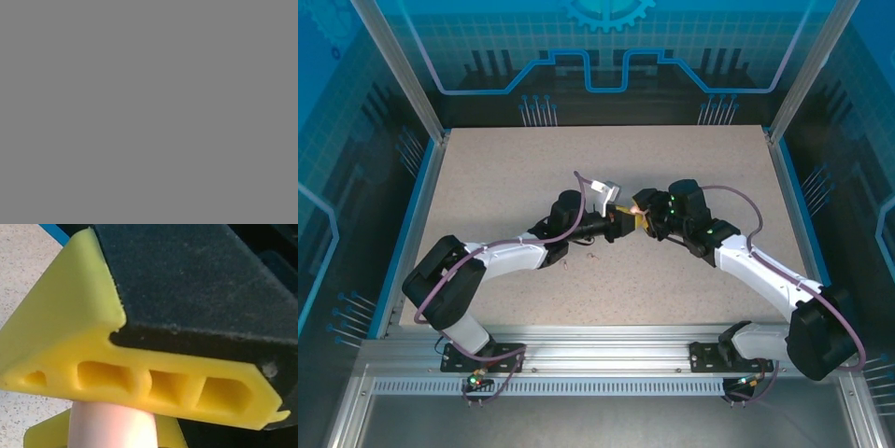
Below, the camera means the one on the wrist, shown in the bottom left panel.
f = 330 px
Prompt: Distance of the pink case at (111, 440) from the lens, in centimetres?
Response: 6.5 centimetres

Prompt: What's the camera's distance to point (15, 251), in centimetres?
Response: 48.0 centimetres

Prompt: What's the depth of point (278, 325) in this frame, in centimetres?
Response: 5.4 centimetres

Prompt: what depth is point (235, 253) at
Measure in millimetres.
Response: 70 millimetres

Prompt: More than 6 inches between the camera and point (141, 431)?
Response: No

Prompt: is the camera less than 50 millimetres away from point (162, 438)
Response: No

